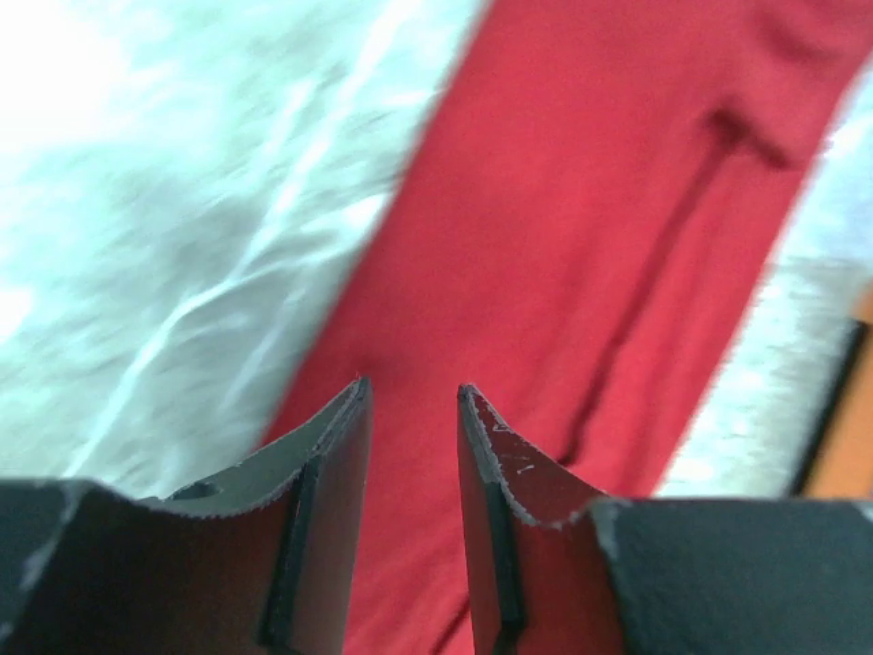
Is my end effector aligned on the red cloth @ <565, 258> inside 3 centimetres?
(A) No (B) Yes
(A) No
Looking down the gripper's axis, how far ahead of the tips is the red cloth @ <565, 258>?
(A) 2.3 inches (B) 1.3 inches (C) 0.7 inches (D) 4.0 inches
(D) 4.0 inches
